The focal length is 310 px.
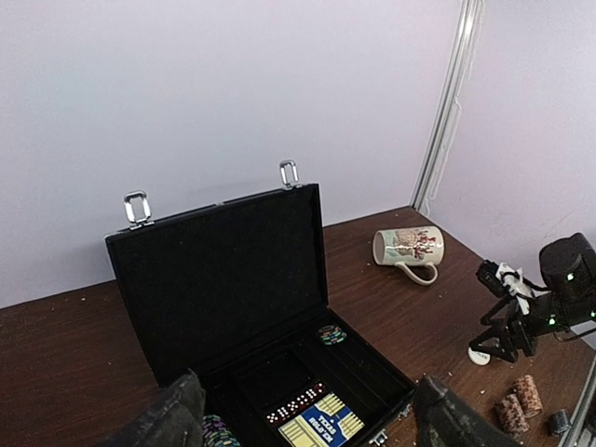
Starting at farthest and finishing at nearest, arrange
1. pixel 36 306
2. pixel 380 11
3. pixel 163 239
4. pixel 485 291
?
pixel 485 291, pixel 380 11, pixel 36 306, pixel 163 239

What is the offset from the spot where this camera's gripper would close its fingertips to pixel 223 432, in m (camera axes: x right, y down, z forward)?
(-0.097, 0.180, 0.213)

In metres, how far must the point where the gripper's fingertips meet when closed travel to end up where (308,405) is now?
0.327

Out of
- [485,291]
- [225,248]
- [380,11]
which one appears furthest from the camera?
[485,291]

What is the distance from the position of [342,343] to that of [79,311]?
0.459 m

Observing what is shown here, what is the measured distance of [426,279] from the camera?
0.654 metres

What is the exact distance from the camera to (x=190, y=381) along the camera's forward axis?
0.282ft

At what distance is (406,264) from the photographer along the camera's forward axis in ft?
2.131

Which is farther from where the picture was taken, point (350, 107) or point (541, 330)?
point (350, 107)

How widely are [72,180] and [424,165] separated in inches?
35.65

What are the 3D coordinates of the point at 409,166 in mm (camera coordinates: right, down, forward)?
(303, -194, 868)

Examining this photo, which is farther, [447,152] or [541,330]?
[447,152]

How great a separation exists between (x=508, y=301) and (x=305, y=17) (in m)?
0.580

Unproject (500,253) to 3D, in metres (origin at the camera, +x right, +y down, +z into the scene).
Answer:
(0.556, 0.060, 0.774)

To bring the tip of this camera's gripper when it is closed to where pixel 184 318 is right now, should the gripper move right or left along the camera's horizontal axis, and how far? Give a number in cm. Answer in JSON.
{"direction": "left", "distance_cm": 15.1}

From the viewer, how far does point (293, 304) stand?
0.483m

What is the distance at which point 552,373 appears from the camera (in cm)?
44.7

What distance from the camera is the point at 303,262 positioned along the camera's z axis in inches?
18.85

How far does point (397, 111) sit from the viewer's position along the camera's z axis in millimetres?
724

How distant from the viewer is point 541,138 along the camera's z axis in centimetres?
60.2

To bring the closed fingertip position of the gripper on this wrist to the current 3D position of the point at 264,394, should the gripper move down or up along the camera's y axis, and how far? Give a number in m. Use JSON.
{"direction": "down", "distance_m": 0.163}

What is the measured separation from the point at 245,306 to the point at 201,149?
28.1 centimetres

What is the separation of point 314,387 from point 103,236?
17.07 inches

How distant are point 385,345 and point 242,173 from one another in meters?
0.406

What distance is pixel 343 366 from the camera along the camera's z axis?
0.431 m

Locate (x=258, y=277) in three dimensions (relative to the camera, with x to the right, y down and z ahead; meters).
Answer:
(-0.065, 0.061, 0.429)

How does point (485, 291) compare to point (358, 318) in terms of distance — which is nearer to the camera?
point (358, 318)
